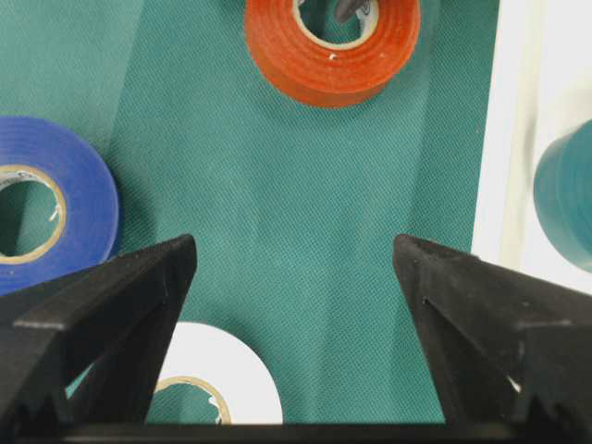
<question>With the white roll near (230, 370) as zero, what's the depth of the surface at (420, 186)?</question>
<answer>It's 3.9 cm farther away.</answer>
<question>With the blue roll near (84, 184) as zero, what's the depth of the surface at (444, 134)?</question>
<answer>It's 4.3 cm farther away.</answer>
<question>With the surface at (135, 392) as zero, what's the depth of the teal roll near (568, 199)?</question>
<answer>It's 13.1 cm farther away.</answer>
